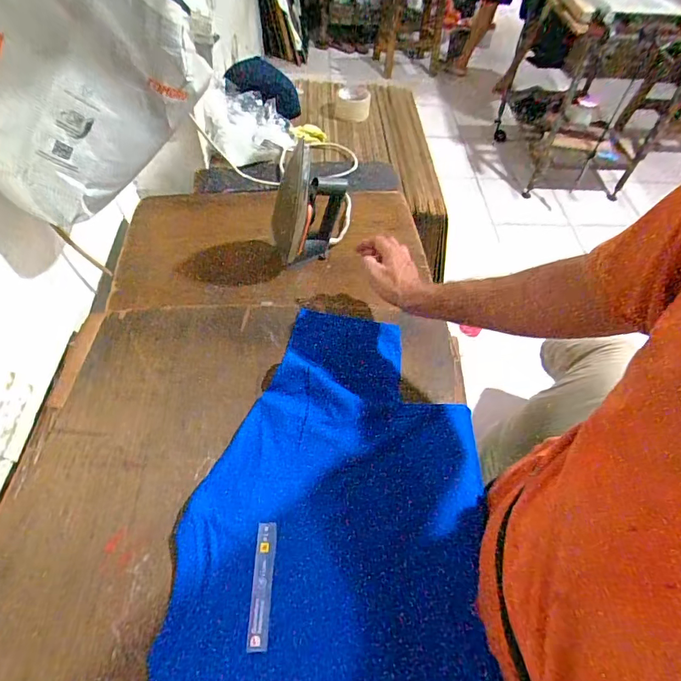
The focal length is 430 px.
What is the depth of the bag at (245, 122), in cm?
96.3
